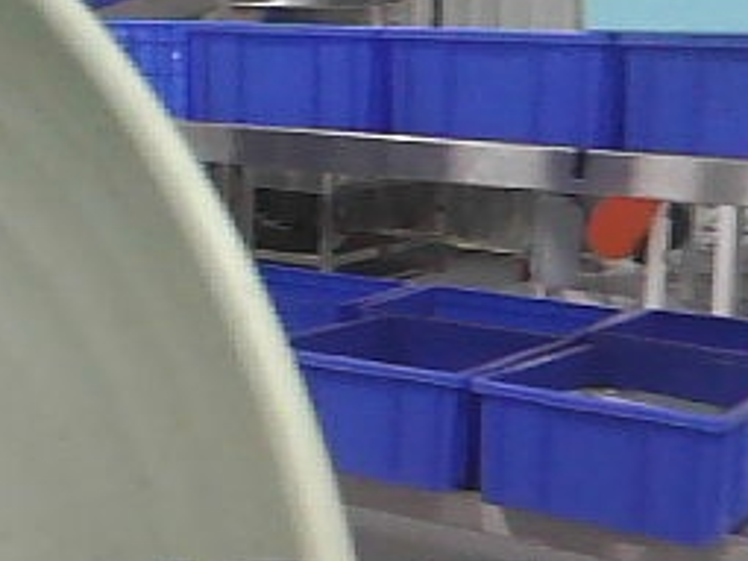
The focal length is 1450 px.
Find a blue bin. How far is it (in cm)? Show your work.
Position in the image: (529, 86)
Edges: (499, 139), (503, 33)
Apparent span = sqrt((503 - 499)^2 + (139 - 33)^2) = 106 px
Real span ≈ 12.6 cm
Distance from the camera = focal length * real span / apparent span = 1450 * 12.6 / 106 = 172.4 cm
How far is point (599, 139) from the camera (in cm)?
169.4
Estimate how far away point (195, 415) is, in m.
0.135
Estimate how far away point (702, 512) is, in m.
1.582
